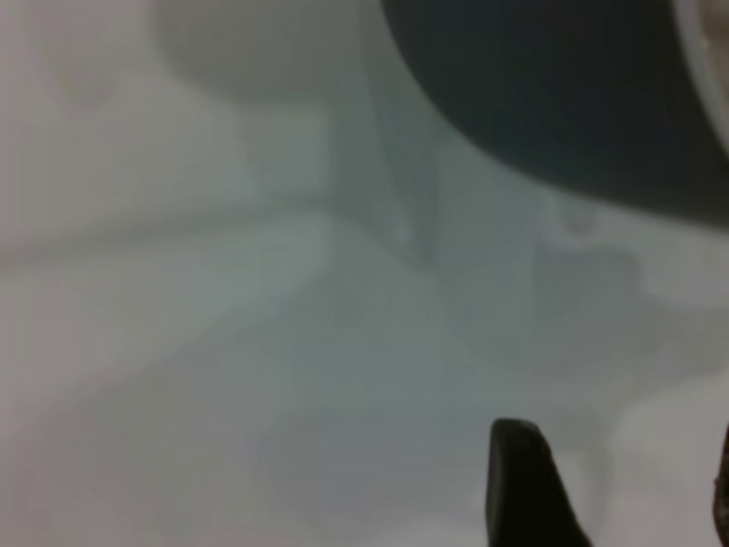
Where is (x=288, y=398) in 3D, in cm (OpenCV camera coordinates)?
(-1.7, 2.9, 16.6)

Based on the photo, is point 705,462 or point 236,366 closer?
point 236,366

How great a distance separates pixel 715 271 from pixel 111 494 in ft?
0.523

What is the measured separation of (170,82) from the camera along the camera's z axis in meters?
0.135

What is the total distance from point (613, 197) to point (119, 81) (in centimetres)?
11.3

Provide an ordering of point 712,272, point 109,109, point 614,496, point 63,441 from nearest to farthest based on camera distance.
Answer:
point 109,109 → point 63,441 → point 712,272 → point 614,496

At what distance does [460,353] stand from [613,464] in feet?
0.204

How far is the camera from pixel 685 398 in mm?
193

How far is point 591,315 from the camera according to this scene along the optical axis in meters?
0.176

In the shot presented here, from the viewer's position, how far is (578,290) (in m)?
0.172

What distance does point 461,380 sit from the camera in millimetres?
175

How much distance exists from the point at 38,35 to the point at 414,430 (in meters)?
0.121

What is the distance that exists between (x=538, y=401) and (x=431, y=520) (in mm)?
44

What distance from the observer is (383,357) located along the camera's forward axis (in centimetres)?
16.7

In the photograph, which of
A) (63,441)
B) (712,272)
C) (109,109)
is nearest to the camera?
(109,109)

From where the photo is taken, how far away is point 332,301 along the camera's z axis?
0.521ft

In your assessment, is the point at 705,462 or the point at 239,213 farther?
the point at 705,462

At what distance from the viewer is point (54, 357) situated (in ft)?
0.492

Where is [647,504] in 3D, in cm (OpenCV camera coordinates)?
(8.5, 6.6, 20.5)

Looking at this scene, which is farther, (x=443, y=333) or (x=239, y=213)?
(x=443, y=333)

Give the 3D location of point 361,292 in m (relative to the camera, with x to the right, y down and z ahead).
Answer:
(0.001, 0.003, 0.160)

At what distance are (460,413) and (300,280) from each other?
0.187 feet

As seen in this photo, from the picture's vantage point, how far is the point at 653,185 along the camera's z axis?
0.168 meters
